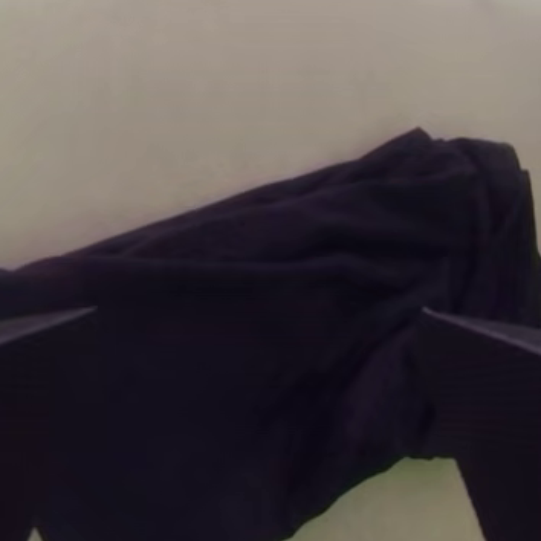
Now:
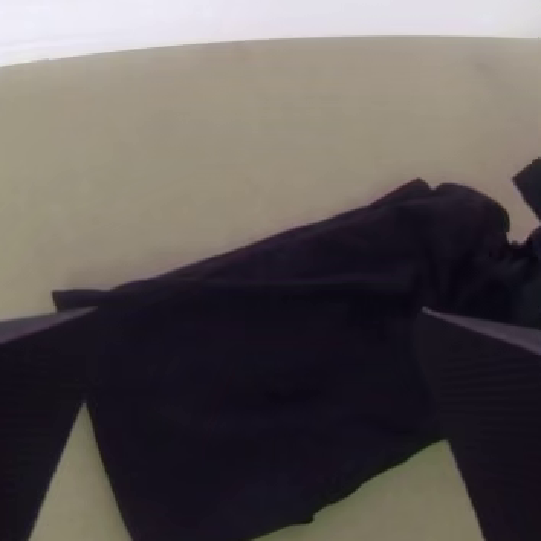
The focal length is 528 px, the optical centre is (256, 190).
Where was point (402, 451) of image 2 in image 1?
[385, 458]
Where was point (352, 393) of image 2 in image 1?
[328, 392]
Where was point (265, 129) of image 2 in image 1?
[228, 63]
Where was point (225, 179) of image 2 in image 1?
[176, 125]
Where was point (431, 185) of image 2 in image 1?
[434, 137]
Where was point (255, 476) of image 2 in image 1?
[210, 495]
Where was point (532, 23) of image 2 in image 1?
out of view
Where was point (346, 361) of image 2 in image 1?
[322, 354]
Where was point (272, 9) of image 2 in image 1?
out of view
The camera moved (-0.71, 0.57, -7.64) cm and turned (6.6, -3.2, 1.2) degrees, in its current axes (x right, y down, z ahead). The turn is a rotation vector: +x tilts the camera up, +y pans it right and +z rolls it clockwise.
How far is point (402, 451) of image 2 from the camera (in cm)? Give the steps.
Same point in image 1: (385, 458)
Lens distortion: too large to triangulate
Depth by eye ≈ 34.3 cm
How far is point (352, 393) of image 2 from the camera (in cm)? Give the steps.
Same point in image 1: (328, 392)
Lens distortion: too large to triangulate
Depth by eye ≈ 34.6 cm
